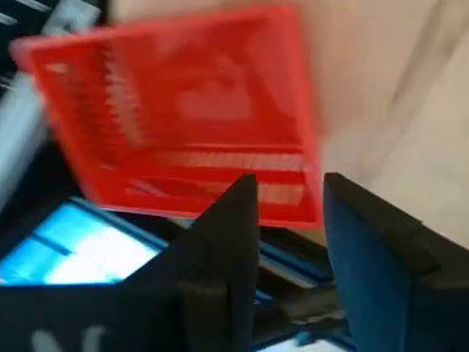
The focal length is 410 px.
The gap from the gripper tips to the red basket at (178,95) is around 15.3 centimeters.
